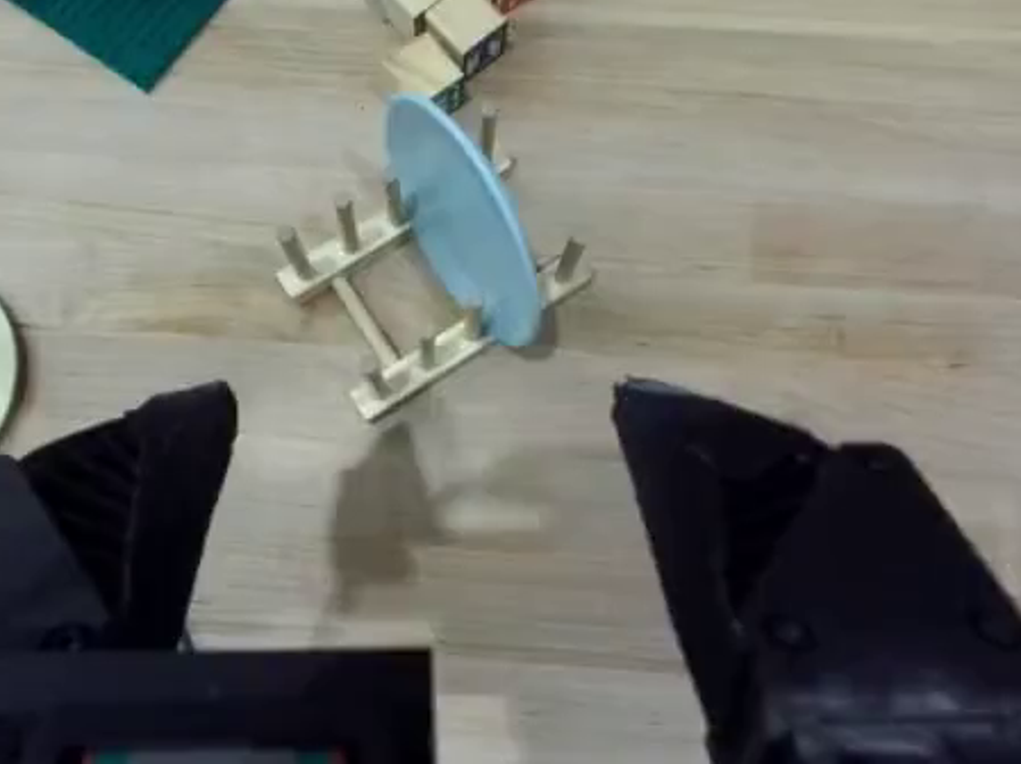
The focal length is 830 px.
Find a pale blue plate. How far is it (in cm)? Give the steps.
Position in the image: (467, 226)
Endpoints: (418, 95), (512, 344)
Size in the image = sqrt((512 - 418)^2 + (344 - 95)^2) = 266 px
True size ≈ 11.0 cm
Depth = focal length * true size / size in the image = 830 * 11.0 / 266 = 34.3 cm
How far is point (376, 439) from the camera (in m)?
0.392
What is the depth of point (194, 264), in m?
0.414
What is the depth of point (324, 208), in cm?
41.9
